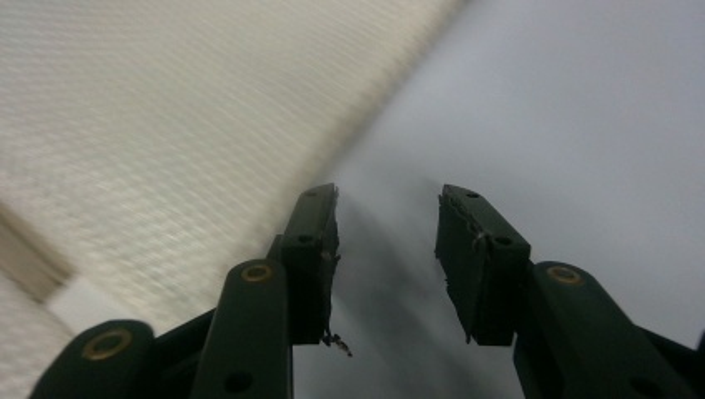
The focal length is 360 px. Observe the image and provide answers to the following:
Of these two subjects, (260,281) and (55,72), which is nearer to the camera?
(260,281)

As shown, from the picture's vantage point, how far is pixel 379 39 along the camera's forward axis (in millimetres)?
140

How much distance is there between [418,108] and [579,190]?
63 millimetres

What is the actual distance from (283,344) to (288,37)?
0.123 meters

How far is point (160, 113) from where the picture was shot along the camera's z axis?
129mm

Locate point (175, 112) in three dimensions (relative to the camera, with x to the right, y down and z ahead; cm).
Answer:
(-6.3, -3.1, 12.9)

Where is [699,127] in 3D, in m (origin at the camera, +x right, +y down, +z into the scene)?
(0.130, -0.027, 0.135)

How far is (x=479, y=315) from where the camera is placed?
7.5 cm

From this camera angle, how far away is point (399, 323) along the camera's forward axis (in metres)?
0.107

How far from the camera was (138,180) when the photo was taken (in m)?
0.119

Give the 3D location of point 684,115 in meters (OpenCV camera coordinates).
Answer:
(0.126, -0.032, 0.136)

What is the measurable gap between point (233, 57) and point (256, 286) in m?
0.104

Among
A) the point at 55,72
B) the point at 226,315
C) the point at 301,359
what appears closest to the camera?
the point at 226,315

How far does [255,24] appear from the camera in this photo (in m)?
0.143

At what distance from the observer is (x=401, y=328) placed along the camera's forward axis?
0.350 ft

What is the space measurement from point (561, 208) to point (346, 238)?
0.240 ft

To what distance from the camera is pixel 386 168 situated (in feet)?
0.409

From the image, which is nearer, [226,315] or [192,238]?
[226,315]

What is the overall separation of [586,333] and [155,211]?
0.117 m

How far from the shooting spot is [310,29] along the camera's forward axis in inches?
5.58

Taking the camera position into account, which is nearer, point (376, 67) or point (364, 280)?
point (364, 280)

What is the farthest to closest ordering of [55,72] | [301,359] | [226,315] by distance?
[55,72]
[301,359]
[226,315]
